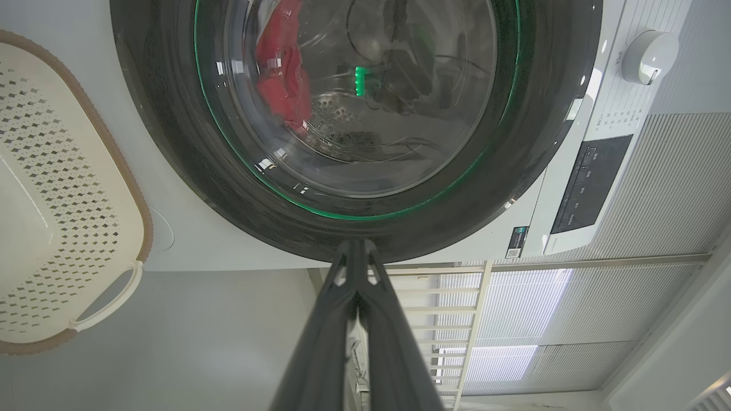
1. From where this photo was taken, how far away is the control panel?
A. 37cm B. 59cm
A. 37cm
